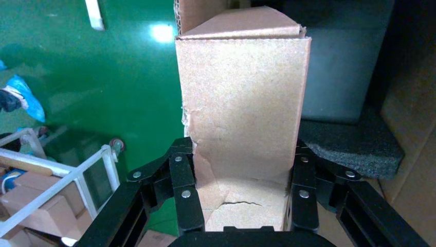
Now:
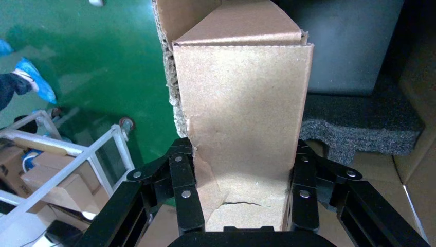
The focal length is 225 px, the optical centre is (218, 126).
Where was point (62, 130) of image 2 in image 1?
[47, 149]
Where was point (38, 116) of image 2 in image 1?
[24, 134]
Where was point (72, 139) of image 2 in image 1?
[57, 159]
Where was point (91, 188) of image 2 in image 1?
[75, 211]
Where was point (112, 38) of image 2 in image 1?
[110, 60]
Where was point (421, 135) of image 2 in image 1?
[402, 161]
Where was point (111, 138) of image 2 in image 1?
[100, 158]
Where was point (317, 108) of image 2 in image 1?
[310, 133]
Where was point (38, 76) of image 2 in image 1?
[29, 94]
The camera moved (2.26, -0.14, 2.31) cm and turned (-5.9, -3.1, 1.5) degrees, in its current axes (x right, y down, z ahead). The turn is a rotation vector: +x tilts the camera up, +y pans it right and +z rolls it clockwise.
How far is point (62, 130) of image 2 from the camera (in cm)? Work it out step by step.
Match in image 1: (47, 149)
Lens distortion: small
Without the rotation = (47, 149) rotated by (5.9, 3.1, -1.5) degrees = (67, 129)
Disparity in x = 67 − 62 = 5 px, too small to triangulate
Depth ≈ 199.4 cm
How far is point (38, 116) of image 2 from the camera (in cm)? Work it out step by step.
Match in image 1: (24, 134)
Lens distortion: small
Without the rotation = (24, 134) rotated by (5.9, 3.1, -1.5) degrees = (44, 116)
Disparity in x = 44 − 38 = 6 px, too small to triangulate
Depth ≈ 161.5 cm
